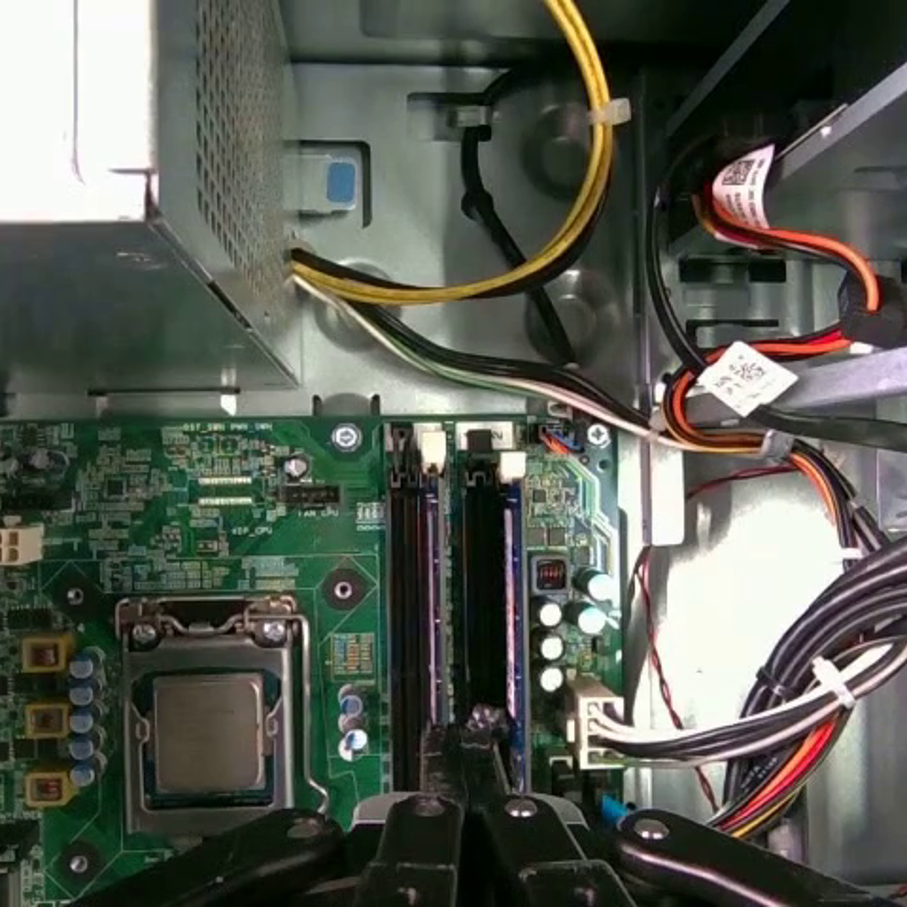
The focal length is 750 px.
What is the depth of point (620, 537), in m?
0.228
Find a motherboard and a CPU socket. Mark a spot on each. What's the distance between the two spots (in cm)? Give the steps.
Motherboard: pixel (106, 641), depth: about 21.0 cm
CPU socket: pixel (208, 700), depth: about 20.6 cm
Offset across the image: about 3.3 cm
Depth offset = 21.0 - 20.6 = 0.4 cm
Distance = sqrt(offset across the image^2 + depth offset^2) = sqrt(3.3^2 + 0.4^2) = 3.3 cm
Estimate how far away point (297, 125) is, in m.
0.225
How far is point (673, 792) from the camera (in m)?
0.228
